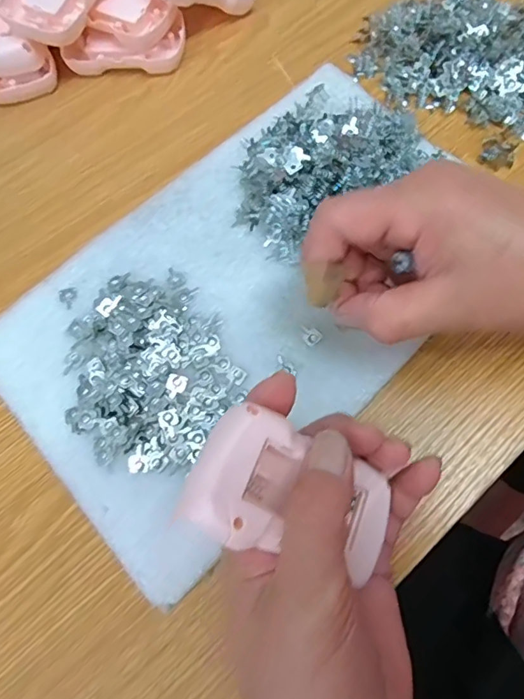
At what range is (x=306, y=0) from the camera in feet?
1.28

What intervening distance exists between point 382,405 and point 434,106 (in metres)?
0.23

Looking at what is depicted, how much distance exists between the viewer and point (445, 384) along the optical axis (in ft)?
0.93

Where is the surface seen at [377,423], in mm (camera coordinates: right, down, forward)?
(64, 40, 273)

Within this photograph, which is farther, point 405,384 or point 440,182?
point 405,384

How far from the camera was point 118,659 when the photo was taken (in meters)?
0.26

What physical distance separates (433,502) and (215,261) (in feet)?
0.60

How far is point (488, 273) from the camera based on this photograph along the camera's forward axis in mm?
191

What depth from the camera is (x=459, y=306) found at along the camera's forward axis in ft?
0.66

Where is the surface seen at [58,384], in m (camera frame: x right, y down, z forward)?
(-0.112, 0.019, 0.290)

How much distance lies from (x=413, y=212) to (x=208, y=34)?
0.29 metres

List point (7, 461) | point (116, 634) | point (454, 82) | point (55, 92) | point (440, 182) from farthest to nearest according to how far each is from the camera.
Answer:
1. point (55, 92)
2. point (454, 82)
3. point (7, 461)
4. point (116, 634)
5. point (440, 182)

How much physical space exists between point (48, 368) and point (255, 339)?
0.384 feet

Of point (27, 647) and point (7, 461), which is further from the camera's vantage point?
point (7, 461)

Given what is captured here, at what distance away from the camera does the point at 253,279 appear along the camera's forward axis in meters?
0.30

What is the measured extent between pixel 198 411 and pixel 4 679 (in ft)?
0.49

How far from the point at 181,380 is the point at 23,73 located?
0.26 meters

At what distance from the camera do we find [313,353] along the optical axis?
28.5cm

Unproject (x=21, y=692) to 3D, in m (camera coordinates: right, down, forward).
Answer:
(-0.112, 0.160, 0.260)

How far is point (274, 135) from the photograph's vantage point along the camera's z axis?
320 mm

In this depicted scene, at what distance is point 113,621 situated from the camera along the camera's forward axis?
0.854 ft

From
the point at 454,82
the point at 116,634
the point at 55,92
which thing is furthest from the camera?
the point at 55,92

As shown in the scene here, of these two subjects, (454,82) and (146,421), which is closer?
(146,421)
